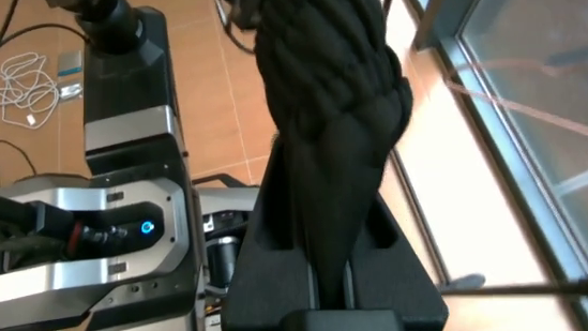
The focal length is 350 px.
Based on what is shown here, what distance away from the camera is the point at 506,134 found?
1337mm

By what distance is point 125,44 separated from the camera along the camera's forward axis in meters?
0.547

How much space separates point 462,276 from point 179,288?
105.2cm

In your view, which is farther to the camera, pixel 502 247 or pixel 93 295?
pixel 502 247

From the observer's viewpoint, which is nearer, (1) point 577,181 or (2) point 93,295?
(2) point 93,295

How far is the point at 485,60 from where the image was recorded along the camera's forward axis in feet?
4.632

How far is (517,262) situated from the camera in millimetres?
1192

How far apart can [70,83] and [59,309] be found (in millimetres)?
1379

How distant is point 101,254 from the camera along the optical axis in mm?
470

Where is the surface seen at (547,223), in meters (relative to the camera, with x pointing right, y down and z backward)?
(0.884, 0.200, -1.224)

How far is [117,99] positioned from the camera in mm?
541

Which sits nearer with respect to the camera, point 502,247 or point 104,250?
point 104,250

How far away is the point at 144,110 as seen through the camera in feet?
1.748

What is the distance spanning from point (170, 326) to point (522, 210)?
1267 millimetres

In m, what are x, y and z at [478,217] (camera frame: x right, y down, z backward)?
(0.656, 0.186, -1.250)

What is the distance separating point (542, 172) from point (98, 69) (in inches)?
56.33

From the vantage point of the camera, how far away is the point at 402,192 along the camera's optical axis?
4.297 ft

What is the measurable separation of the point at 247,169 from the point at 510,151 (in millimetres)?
996

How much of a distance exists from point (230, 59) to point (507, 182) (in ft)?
4.016

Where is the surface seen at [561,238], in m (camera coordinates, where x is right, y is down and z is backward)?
(0.922, 0.250, -1.212)

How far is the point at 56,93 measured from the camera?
1.480 metres
